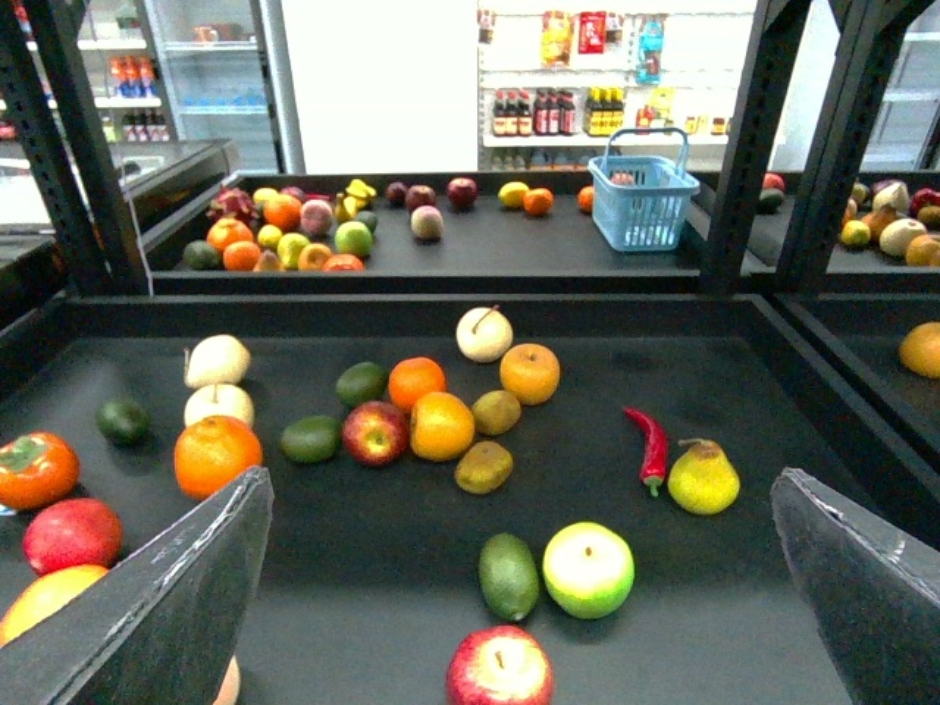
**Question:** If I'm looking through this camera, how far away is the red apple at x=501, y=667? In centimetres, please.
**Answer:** ~44.0 cm

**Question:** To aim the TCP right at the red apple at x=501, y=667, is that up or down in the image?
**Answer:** down

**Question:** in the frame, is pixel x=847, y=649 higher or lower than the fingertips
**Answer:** lower

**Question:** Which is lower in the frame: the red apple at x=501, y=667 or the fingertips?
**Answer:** the red apple at x=501, y=667

